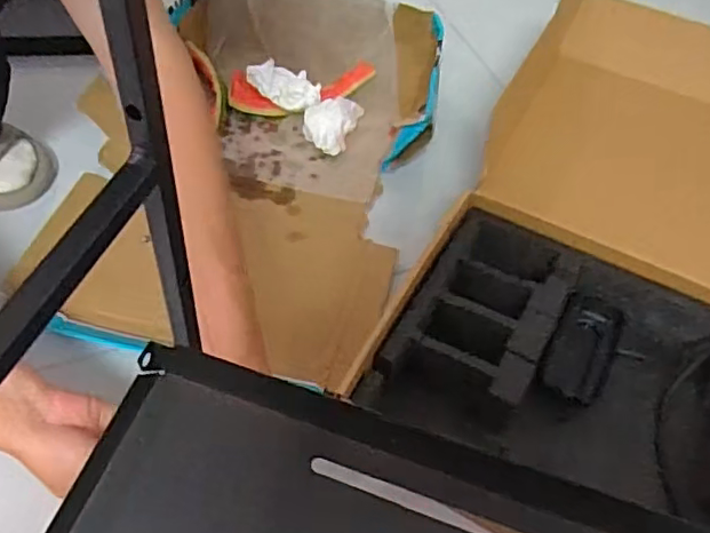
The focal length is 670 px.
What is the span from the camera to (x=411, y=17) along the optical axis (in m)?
0.81

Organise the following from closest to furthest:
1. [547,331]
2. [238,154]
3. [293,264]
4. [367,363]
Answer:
[367,363], [547,331], [293,264], [238,154]

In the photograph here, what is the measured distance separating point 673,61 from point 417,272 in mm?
443

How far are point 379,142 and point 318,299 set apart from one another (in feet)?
0.81

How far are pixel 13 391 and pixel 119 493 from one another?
9.77 inches

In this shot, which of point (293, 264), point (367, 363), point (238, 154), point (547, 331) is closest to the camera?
point (367, 363)

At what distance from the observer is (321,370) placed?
0.61 meters

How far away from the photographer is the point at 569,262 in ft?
2.02

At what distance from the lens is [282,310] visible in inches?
24.96

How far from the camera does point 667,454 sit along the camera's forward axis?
1.852 ft

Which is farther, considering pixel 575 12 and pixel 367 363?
pixel 575 12

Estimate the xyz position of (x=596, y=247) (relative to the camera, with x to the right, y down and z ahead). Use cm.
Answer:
(22.1, -1.7, 62.5)

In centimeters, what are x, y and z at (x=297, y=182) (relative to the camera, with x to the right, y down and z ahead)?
(-6.5, -9.5, 75.4)

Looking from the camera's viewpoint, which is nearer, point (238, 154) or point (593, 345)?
point (593, 345)

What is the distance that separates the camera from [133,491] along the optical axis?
253mm

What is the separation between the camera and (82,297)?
2.021 ft

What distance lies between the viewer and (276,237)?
0.69m

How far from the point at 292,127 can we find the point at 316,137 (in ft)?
0.17

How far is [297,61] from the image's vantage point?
2.851 ft

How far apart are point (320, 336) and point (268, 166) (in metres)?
0.24

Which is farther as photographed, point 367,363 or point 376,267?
point 376,267

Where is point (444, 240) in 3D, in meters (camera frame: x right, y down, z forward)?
(0.081, -0.023, 0.617)

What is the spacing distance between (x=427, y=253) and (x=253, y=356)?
0.19 metres
